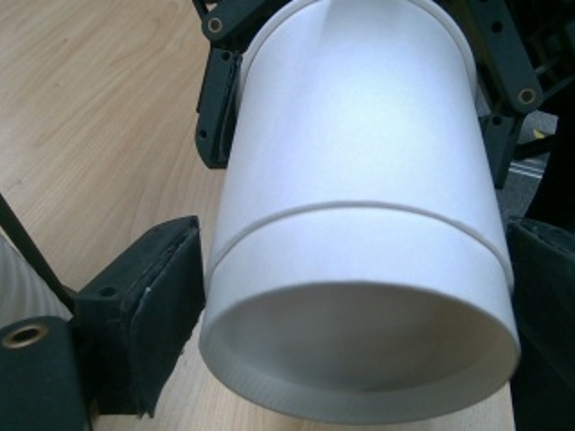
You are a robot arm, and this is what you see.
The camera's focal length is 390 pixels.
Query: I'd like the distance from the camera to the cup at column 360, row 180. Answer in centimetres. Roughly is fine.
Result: 6
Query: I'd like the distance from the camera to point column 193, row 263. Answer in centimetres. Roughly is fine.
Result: 9
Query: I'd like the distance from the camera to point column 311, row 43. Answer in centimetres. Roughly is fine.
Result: 9
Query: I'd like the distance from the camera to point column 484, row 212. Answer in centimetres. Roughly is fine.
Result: 7
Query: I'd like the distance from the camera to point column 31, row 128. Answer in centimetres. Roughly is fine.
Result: 31
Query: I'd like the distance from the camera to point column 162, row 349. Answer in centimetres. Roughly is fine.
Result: 7
